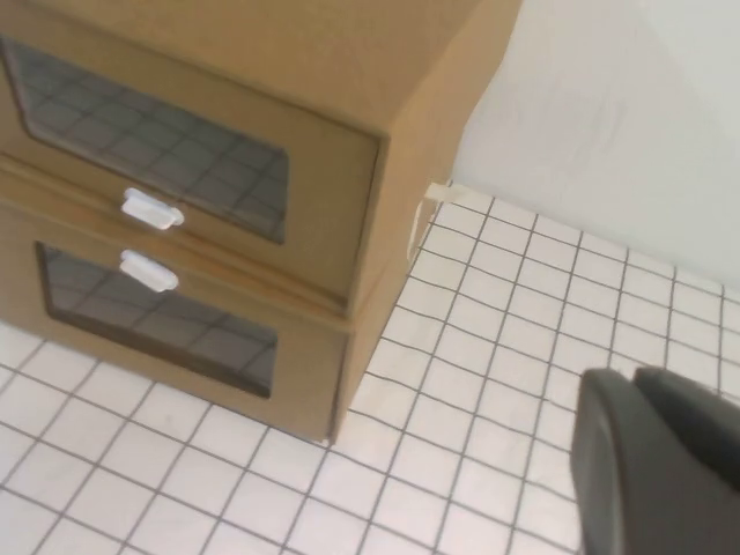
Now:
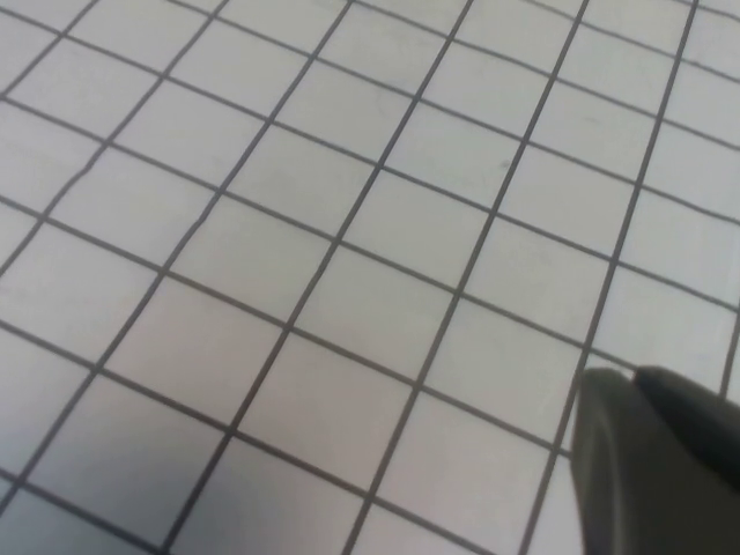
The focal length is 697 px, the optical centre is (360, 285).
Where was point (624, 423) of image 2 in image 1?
on the gripper
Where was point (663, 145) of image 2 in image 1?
out of view
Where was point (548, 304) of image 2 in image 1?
out of view
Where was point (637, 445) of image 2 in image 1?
on the gripper
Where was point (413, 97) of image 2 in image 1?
out of view
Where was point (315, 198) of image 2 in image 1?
out of view
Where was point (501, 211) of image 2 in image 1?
out of view
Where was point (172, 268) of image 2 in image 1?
out of view
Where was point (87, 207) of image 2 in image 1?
out of view
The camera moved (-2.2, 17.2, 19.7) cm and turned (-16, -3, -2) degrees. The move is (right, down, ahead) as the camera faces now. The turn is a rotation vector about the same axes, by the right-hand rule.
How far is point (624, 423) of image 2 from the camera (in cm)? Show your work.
In image 1: it moves with the camera, so can't triangulate
Depth by eye ≈ 9.5 cm
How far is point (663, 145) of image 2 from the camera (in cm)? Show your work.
In image 1: out of view, so can't triangulate
Depth by eye ≈ 29.0 cm
